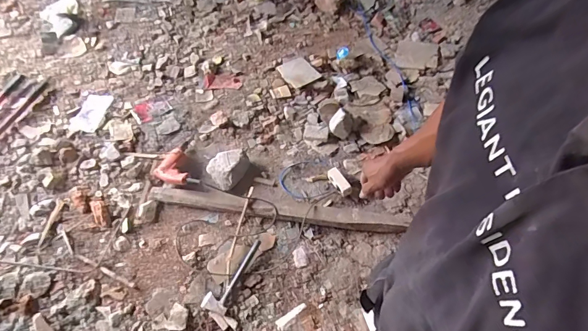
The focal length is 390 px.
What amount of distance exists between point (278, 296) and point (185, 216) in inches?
18.00

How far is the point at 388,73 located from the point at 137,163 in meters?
1.227

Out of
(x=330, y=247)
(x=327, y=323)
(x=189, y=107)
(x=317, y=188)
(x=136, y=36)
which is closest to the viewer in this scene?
(x=327, y=323)

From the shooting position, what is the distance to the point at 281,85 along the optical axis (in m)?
1.806

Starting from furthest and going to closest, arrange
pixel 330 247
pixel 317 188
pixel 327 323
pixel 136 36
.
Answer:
1. pixel 136 36
2. pixel 317 188
3. pixel 330 247
4. pixel 327 323

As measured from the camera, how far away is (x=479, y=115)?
0.918ft

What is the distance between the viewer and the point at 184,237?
1408 millimetres

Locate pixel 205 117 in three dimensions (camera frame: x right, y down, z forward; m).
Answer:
(-0.394, -0.215, 1.720)

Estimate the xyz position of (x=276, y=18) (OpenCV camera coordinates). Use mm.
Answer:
(-93, -781, 2053)

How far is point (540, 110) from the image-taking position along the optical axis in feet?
0.740

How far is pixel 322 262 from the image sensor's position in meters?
1.358

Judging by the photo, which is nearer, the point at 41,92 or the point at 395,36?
the point at 41,92

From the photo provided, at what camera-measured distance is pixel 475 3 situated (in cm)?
213.9

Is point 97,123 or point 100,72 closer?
point 97,123

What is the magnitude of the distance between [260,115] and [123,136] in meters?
0.586

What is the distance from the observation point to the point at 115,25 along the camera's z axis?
1982mm

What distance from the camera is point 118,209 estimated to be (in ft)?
4.797

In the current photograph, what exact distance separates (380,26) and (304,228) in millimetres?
1246

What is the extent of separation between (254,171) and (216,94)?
45.4cm

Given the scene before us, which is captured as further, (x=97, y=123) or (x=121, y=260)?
(x=97, y=123)

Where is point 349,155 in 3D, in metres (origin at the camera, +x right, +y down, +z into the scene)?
(0.232, -0.040, 1.622)

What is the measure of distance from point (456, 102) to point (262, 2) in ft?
6.568

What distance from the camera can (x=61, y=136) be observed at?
1635mm
